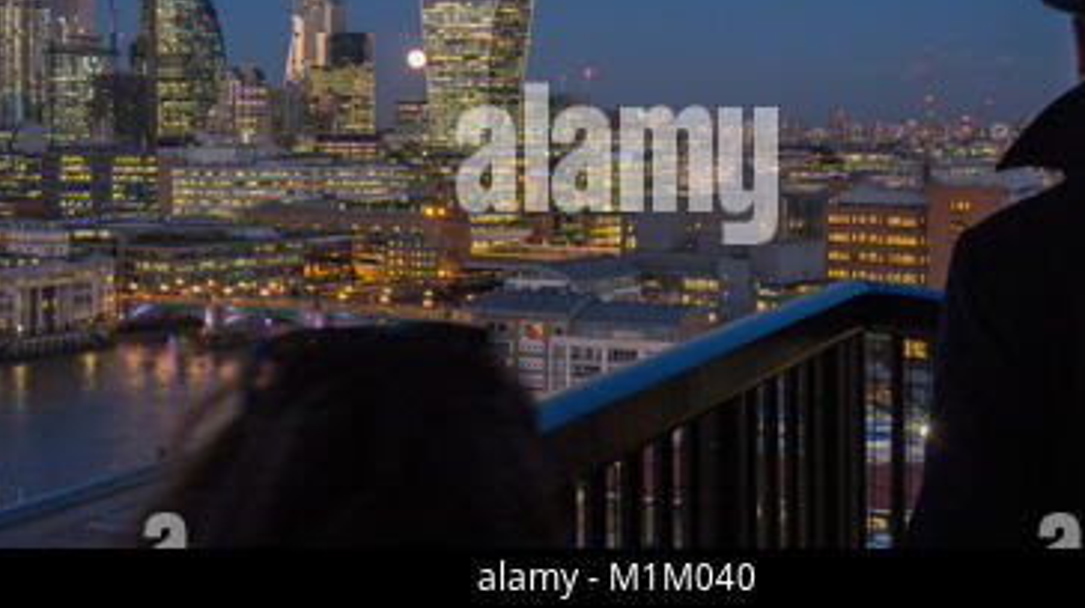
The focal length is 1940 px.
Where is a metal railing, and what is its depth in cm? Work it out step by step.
Pixel: (755, 430)
Opposite edges: (555, 493), (925, 380)
Size in pixels = √((925 − 555)² + (493 − 380)²) = 387 px
Real size ≈ 62.9 cm
Depth = focal length × real size ÷ size in pixels = 1940 × 62.9 ÷ 387 = 315.3 cm
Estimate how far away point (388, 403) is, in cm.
178.6
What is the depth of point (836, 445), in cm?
351.7
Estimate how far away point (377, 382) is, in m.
1.79
